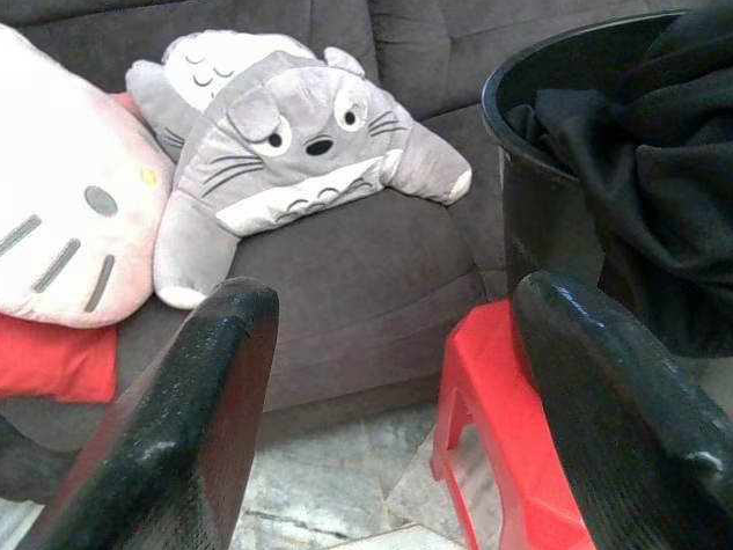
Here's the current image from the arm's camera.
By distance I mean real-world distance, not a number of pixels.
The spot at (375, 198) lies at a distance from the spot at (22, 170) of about 443 mm.
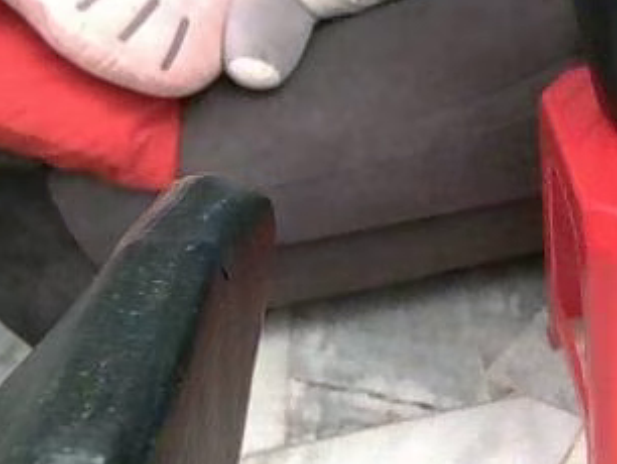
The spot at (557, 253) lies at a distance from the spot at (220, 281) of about 918 mm.
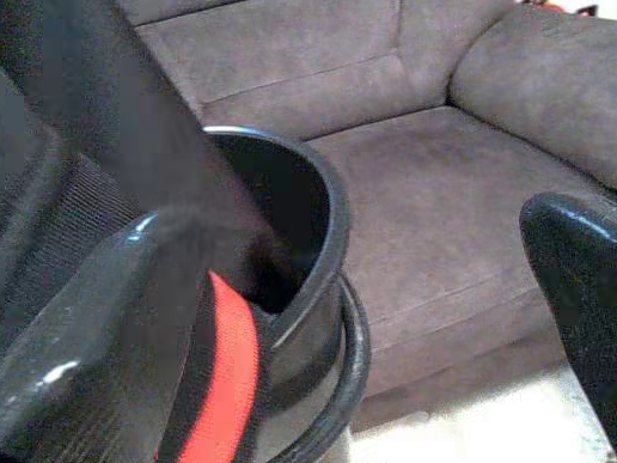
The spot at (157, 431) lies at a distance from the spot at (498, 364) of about 803 mm.
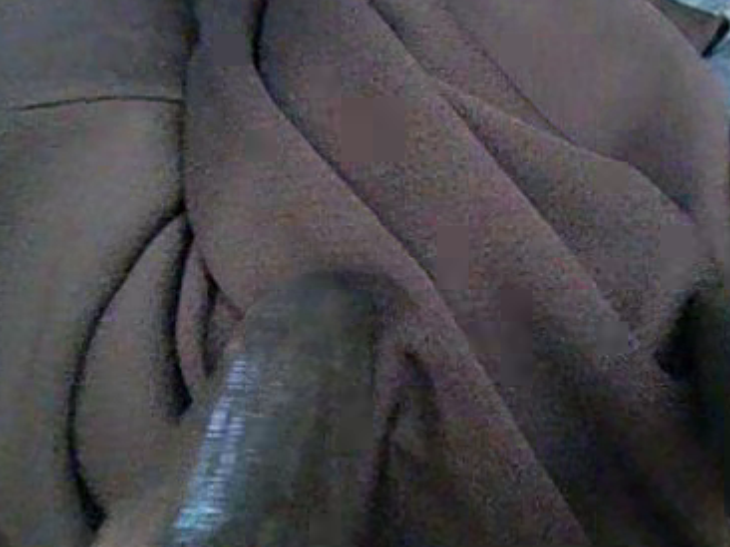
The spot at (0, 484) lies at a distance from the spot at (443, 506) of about 67 mm.
